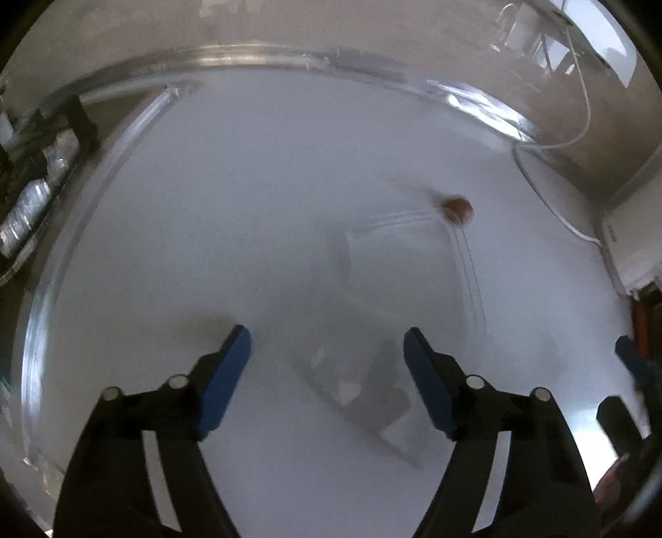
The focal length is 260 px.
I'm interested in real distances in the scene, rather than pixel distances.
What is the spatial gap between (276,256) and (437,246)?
118 millimetres

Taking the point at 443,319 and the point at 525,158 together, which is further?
the point at 525,158

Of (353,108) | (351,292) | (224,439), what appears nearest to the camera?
(224,439)

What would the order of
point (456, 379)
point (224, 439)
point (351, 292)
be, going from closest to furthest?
point (456, 379) → point (224, 439) → point (351, 292)

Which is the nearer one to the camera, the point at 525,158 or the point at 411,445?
the point at 411,445

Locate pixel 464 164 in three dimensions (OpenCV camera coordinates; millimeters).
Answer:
(153, -118, 239)

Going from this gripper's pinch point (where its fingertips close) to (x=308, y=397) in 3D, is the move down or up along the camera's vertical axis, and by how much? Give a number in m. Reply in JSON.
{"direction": "down", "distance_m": 0.033}

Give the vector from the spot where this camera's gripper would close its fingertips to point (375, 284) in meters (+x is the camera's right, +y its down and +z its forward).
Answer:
(0.030, -0.025, 0.027)

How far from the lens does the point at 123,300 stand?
0.12 metres

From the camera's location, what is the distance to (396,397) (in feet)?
0.43

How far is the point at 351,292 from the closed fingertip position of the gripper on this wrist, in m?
0.03

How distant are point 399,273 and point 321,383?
0.282 feet

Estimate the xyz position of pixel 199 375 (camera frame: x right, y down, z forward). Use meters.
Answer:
(-0.045, 0.037, 0.076)

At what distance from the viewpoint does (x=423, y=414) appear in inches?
5.00

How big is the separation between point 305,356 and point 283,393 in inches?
0.93

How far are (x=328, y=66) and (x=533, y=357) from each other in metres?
0.38

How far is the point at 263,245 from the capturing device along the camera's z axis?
0.16m

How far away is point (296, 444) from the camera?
4.38 inches

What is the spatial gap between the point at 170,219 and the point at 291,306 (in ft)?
0.35

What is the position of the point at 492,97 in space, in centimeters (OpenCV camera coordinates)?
(22.0, -22.9, 22.8)

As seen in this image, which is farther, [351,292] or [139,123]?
[139,123]

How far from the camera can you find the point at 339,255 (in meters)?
0.16

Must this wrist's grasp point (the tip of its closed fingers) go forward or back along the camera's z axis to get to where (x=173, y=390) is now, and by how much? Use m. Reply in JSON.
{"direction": "back", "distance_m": 0.064}

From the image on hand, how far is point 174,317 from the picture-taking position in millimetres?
128

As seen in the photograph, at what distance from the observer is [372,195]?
190 millimetres

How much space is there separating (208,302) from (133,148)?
0.609ft

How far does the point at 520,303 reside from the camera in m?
0.17
